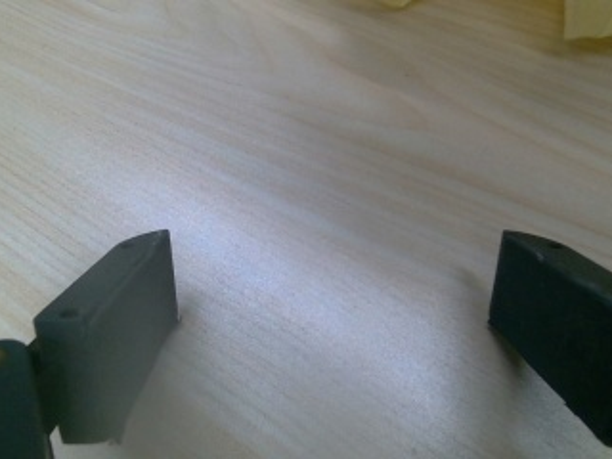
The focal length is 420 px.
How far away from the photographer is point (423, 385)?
9.6 centimetres

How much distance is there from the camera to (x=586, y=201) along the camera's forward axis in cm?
12.1

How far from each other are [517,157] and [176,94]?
0.363ft

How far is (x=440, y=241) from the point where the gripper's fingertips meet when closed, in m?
0.03

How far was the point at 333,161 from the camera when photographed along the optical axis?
0.13 meters

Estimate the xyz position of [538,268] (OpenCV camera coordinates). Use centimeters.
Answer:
(4.3, 0.7, 7.7)

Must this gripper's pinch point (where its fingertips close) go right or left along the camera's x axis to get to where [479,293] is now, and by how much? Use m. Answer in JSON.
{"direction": "right", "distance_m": 0.038}

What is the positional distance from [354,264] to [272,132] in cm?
5.0

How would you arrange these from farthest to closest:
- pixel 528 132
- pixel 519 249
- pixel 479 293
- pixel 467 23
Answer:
pixel 467 23 > pixel 528 132 > pixel 479 293 > pixel 519 249

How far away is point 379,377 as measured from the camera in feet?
0.32

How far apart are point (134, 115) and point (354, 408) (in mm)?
110

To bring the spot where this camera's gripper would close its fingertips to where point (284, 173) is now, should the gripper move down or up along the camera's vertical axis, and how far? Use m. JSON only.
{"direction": "up", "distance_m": 0.023}

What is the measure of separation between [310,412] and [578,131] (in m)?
0.12

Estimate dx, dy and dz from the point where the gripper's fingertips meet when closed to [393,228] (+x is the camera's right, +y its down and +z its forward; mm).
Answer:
(18, -7, 3)

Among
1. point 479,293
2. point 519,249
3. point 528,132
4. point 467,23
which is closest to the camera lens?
point 519,249

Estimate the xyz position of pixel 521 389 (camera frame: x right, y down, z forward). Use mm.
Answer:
(49, 37, 96)

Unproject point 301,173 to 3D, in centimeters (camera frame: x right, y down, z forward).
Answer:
(-0.1, -1.7, 12.4)

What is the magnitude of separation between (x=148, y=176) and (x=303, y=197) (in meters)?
0.05

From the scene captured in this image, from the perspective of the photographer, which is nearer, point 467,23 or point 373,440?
point 373,440

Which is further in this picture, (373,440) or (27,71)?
(27,71)

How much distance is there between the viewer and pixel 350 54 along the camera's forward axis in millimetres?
149

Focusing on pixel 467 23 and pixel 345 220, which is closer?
pixel 345 220

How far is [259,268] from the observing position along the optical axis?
109 millimetres

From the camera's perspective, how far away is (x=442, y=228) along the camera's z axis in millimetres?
116

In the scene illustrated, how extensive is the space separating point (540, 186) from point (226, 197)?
0.300 feet

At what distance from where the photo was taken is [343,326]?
0.335ft

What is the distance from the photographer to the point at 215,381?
0.10 meters
